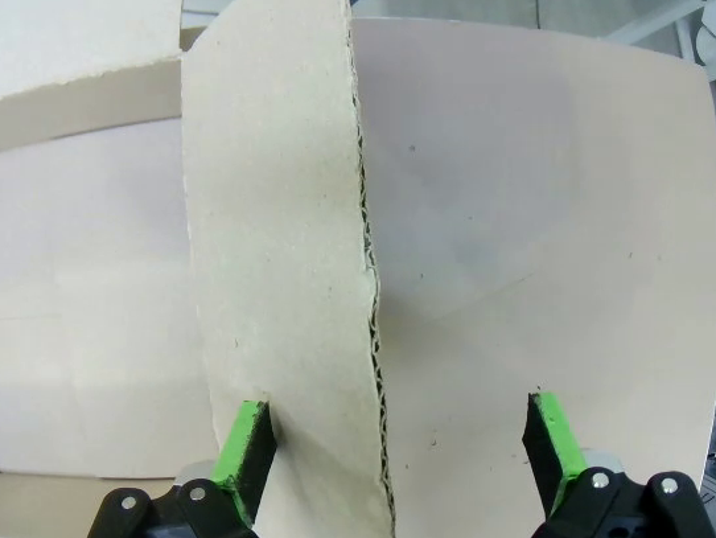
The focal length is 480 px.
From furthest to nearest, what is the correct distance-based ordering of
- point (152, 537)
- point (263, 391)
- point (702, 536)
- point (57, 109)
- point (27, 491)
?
point (27, 491) > point (57, 109) > point (263, 391) > point (152, 537) > point (702, 536)

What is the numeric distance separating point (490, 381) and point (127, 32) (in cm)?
31.4

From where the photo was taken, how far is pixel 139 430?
29.7 cm

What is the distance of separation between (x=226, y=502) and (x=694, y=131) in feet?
1.46

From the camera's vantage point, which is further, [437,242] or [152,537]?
[437,242]

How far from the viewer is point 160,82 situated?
0.22 m

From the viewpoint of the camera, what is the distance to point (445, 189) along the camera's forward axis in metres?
0.32

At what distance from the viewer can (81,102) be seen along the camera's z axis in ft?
0.75

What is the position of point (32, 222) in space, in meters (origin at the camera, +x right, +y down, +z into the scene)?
(-0.229, -0.033, 0.282)

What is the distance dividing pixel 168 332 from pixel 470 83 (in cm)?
26.7

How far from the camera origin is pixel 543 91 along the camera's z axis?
0.32 m

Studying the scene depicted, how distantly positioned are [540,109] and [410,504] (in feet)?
1.01

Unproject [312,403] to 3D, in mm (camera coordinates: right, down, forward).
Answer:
(-13, 36, 126)

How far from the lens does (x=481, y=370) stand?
1.067ft

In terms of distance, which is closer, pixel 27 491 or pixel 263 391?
pixel 263 391

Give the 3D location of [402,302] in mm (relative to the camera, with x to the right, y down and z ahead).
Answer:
(29, 22, 316)

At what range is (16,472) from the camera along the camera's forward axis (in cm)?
28.6

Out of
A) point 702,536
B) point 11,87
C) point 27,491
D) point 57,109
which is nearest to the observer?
point 702,536

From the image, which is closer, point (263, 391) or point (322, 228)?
point (322, 228)

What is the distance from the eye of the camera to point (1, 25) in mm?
188

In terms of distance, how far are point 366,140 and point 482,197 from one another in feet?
0.29

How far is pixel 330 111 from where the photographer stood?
0.11 meters

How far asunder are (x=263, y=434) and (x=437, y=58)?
0.903ft
